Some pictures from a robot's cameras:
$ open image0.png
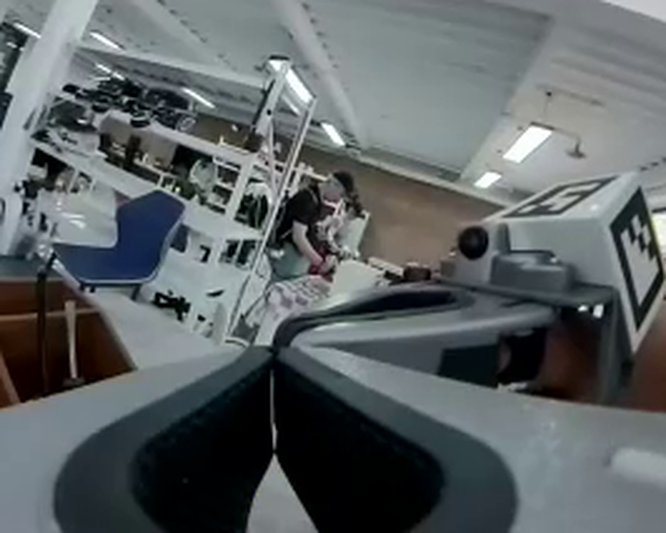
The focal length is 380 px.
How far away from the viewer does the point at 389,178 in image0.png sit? 5.75 m
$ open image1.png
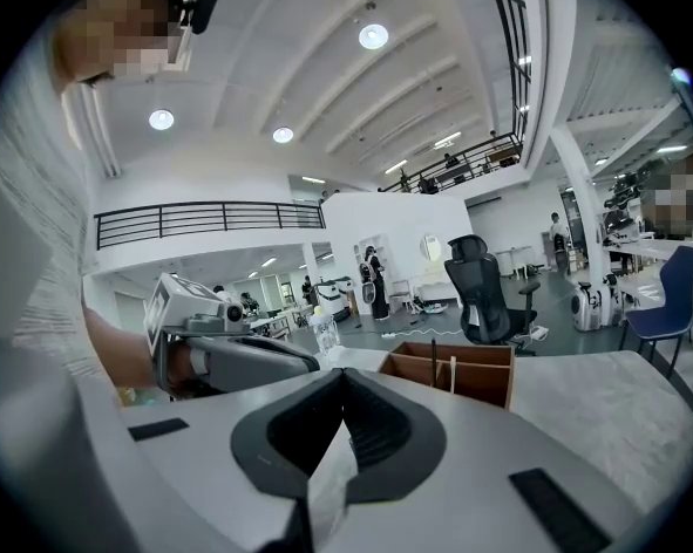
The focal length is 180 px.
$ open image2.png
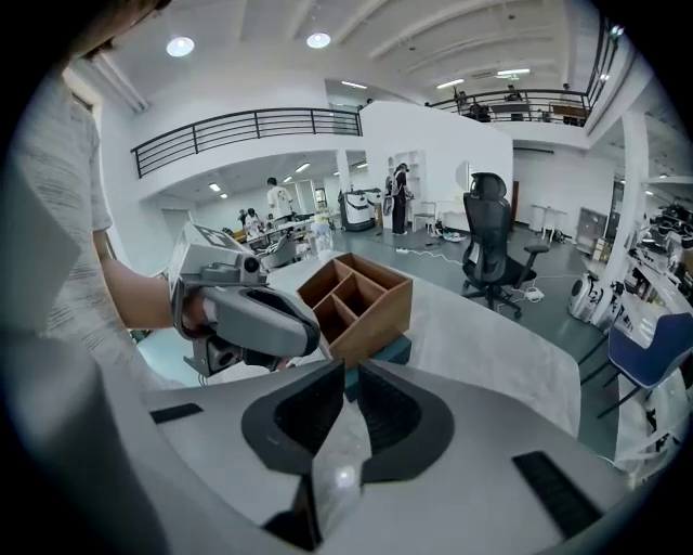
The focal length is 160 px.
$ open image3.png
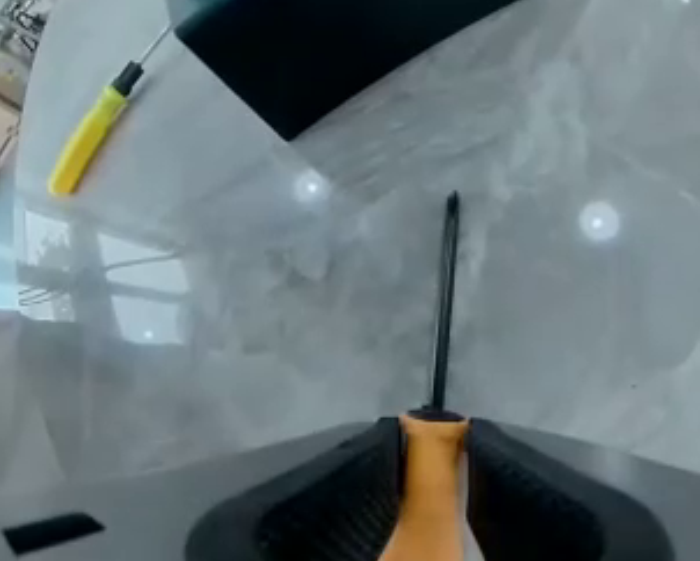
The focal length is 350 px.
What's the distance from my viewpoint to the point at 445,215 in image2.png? 3.20 m
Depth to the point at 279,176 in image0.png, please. 2.33 m
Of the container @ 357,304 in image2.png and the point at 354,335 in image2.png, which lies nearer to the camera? the point at 354,335 in image2.png
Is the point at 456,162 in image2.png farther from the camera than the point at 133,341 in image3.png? yes
